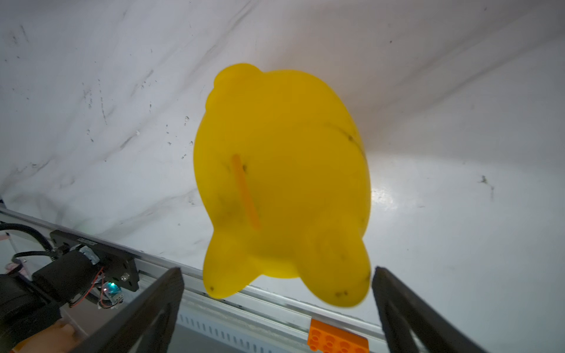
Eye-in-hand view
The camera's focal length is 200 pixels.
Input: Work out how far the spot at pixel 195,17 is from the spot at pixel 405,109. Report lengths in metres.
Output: It's about 0.182 metres.
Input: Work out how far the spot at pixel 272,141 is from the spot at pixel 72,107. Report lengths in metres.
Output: It's about 0.309 metres.
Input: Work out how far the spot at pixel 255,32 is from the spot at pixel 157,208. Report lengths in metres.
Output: It's about 0.228 metres.
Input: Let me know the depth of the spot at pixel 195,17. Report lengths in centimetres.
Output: Maybe 16.8 centimetres.
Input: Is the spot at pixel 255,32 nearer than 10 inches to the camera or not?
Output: Yes.
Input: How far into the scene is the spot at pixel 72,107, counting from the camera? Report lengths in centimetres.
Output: The spot at pixel 72,107 sits about 25.0 centimetres away.
